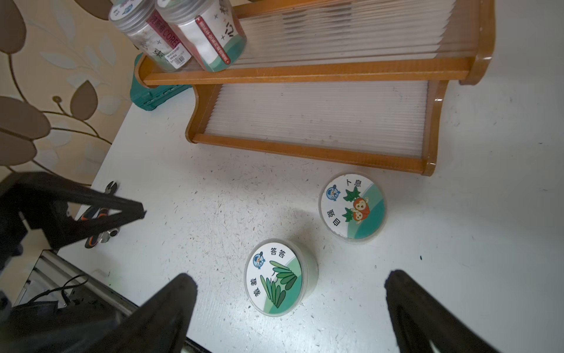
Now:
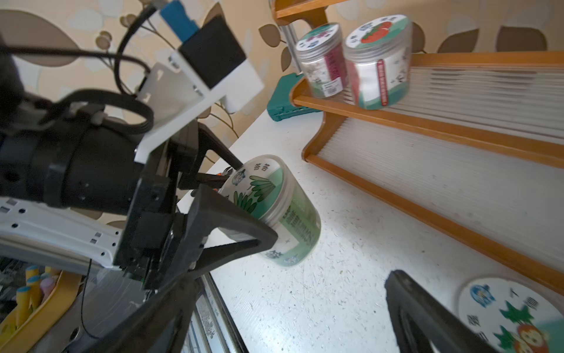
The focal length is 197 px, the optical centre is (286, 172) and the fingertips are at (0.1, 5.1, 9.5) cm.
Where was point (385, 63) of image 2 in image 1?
[204, 19]
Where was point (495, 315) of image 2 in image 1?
[341, 202]
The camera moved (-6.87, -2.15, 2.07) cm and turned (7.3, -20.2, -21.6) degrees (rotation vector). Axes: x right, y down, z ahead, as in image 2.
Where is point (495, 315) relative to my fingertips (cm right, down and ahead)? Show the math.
Match in image 1: (341, 202)
Lens distortion: small
Corrected for the turn = (341, 202) rotated by (-7.3, 20.2, 21.6) degrees = (405, 273)
Parallax in x = 405 - 495 = -90 px
Pixels from centre = 405 - 286 = 119 px
Depth = (focal length * move right - pixels from centre * move ahead) / parallax = (197 * (-6.87) - 119 * 2.07) / (-90) = (-1353.39 - 246.33) / (-90) = -1599.72 / (-90) = 17.8 cm
Right of the camera ~ 18.9 cm
Down from the camera ~ 12.1 cm
Offset = (right, down, depth) - fingertips = (18.9, 12.1, 17.8) - (0.1, 5.1, 9.5) = (18.8, 7.0, 8.3) cm
Between the fingers? no
